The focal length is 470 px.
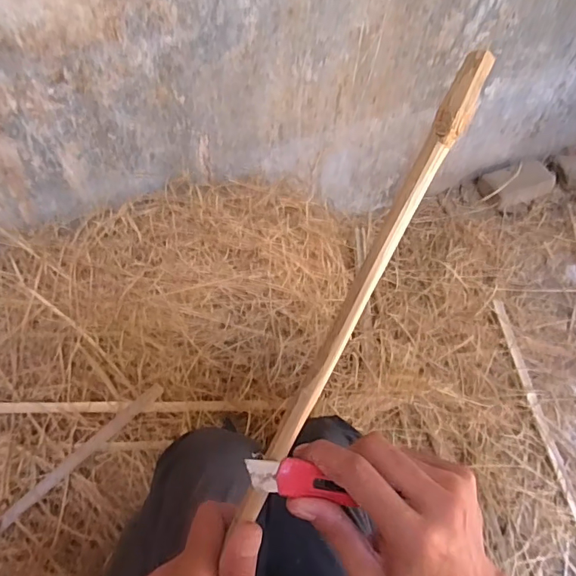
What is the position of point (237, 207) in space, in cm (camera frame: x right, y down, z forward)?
(-10.8, -17.3, 100.5)

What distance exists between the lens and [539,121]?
1303mm

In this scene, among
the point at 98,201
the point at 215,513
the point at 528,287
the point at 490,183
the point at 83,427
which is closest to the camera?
the point at 215,513

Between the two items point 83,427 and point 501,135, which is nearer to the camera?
point 83,427

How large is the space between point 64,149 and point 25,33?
20.5cm

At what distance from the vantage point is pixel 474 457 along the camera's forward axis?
925 mm

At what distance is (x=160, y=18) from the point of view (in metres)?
0.756

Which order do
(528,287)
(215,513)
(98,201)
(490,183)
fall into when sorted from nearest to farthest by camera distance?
(215,513) < (98,201) < (528,287) < (490,183)

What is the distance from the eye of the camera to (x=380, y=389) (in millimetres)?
885

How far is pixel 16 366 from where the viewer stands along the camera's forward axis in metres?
0.906

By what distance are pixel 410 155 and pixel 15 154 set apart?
88.8cm

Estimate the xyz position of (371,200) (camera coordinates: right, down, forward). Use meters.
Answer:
(0.231, -0.243, 1.301)

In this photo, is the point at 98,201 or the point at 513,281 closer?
the point at 98,201

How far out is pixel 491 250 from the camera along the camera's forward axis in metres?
1.247

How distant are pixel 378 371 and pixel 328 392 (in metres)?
0.103

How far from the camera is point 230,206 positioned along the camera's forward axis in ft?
3.286

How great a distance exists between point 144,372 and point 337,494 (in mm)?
702

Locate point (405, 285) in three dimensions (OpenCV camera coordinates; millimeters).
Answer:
(286, -7, 1137)

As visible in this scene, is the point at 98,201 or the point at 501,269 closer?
the point at 98,201

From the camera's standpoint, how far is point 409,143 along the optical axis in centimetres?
118.0

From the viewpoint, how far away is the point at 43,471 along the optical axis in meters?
0.836

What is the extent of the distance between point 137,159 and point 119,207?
4.38 inches

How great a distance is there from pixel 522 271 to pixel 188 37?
97.3 centimetres
